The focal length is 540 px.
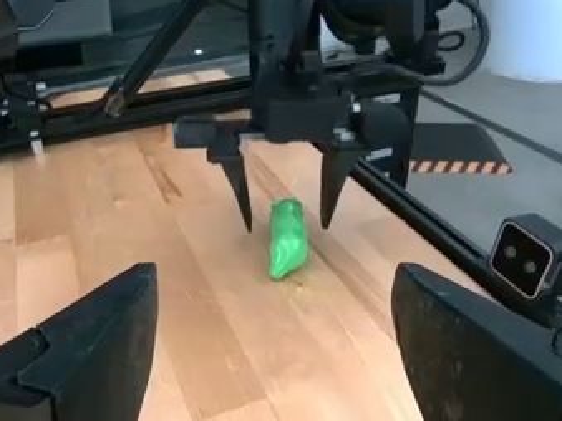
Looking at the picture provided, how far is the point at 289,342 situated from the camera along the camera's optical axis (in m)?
0.366

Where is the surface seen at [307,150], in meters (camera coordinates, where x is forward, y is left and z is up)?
(0.614, -0.028, 0.069)

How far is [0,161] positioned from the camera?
589mm

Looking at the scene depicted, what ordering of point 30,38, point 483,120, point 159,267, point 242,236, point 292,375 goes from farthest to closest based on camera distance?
point 483,120
point 30,38
point 242,236
point 159,267
point 292,375

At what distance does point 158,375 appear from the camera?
0.339m

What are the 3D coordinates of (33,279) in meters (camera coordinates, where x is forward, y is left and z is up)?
(0.416, 0.199, -0.056)

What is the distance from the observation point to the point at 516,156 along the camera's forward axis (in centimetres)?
241.7

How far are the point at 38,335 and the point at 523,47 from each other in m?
3.580

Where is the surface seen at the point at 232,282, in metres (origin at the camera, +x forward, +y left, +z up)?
(0.417, 0.038, -0.056)

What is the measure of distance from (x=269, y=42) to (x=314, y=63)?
0.037 meters

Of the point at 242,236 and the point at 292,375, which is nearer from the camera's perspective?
the point at 292,375

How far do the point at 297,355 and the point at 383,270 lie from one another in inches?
4.48

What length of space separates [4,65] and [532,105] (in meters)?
2.882

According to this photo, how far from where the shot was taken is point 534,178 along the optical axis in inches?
88.85

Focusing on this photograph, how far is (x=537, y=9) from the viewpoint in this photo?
305.9 cm

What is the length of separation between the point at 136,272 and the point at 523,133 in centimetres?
279.8

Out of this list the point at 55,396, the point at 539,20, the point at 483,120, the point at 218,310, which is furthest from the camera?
the point at 539,20

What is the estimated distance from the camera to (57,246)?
45.6 centimetres

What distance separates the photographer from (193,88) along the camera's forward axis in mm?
713

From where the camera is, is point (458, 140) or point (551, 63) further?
point (551, 63)

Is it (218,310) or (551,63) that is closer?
(218,310)

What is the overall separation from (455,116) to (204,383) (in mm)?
2705

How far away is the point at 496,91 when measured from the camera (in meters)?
3.095
